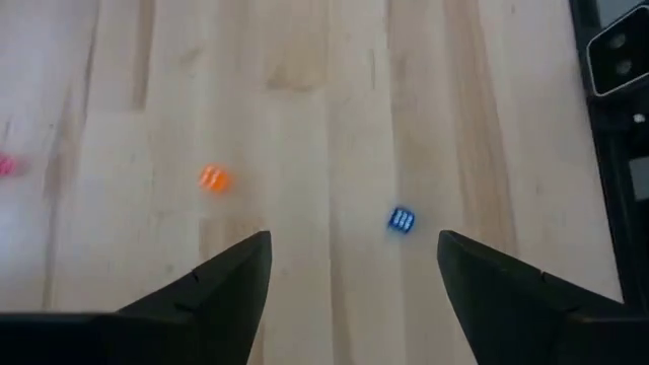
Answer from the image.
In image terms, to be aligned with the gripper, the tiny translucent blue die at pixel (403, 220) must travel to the left.
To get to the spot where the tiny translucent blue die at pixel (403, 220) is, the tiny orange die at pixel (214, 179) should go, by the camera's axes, 5.0 in right, 1.1 in down and 0.3 in back.
